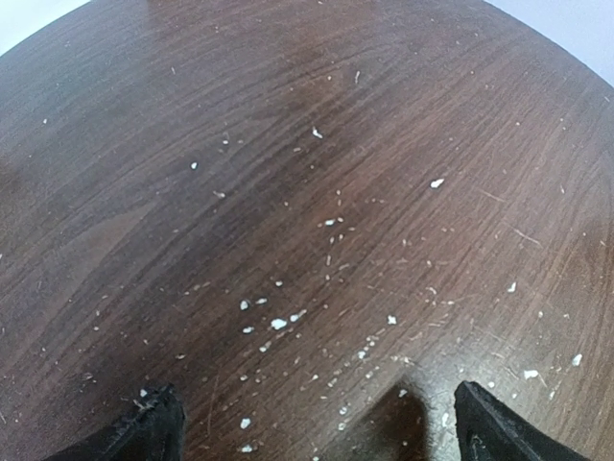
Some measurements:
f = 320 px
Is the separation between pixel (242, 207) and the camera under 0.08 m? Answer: No
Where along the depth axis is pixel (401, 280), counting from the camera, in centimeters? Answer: 13.1 cm
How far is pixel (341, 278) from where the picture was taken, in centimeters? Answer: 13.1 cm
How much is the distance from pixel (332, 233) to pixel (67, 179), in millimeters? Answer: 156 mm
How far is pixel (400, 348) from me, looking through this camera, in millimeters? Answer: 118 mm
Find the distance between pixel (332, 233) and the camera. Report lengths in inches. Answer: 5.5 in
